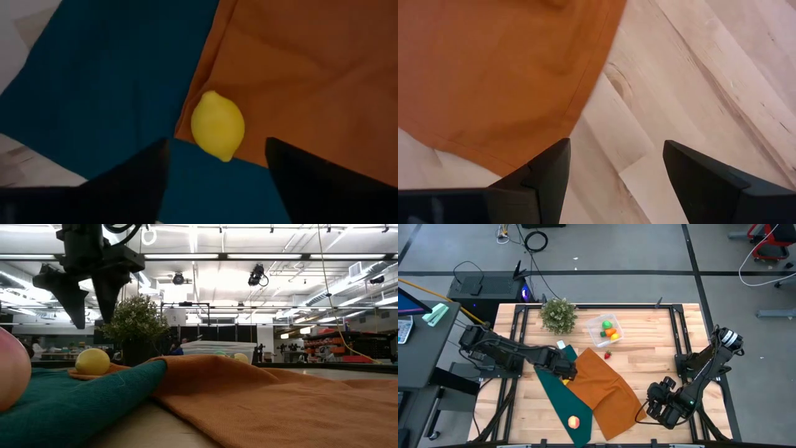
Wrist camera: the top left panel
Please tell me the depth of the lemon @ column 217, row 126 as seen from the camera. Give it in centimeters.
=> About 17.0 centimeters.
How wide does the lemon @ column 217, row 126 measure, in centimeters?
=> About 5.1 centimeters across.
